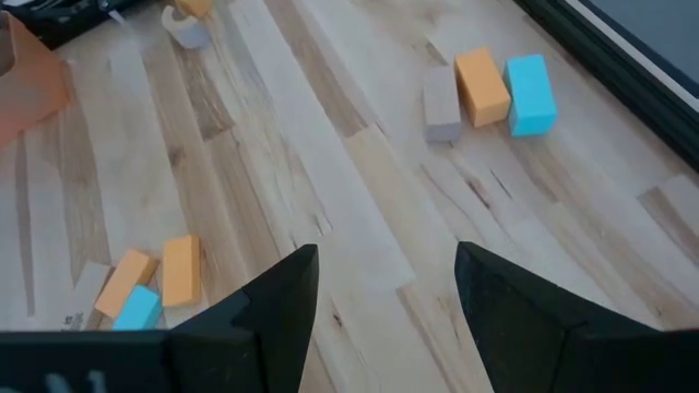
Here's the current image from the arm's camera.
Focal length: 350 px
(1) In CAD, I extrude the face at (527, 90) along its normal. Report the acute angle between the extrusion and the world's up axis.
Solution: 1 degree
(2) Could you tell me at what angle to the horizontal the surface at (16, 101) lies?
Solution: 88 degrees
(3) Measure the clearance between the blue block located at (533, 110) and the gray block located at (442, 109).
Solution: 4 centimetres
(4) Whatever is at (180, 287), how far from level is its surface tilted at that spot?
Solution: 0 degrees
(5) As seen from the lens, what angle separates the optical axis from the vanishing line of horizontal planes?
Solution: 65 degrees
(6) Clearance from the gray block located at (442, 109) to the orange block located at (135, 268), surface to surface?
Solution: 28 centimetres
